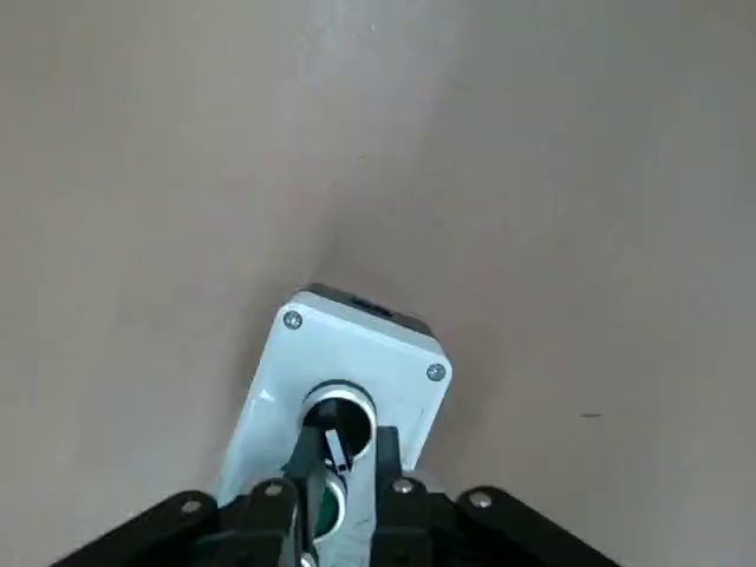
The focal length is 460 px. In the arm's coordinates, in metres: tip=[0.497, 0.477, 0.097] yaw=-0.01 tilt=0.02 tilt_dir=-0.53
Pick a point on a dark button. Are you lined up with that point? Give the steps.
Dark button: at (338, 401)
Spot straight below the gripper: (355, 436)
Error right in the picture ≈ -0.006 m
Error up in the picture ≈ 0.013 m
Picture right, in the arm's axes = (cos(yaw), sin(yaw)) = (cos(-0.01), sin(-0.01)) = (1.000, -0.010)
Picture up, in the arm's axes = (-sin(yaw), cos(yaw)) = (0.010, 1.000)
Move = error right · picture right + error up · picture up = -0.006 · (1.000, -0.010) + 0.013 · (0.010, 1.000) = (-0.006, 0.013) m
New position = tip + move = (0.497, 0.477) + (-0.006, 0.013) = (0.491, 0.490) m
Length of the move = √((-0.006)² + 0.013²) = 0.014 m
Lined up (within 0.02 m)? 0.014 < 0.02, so yes
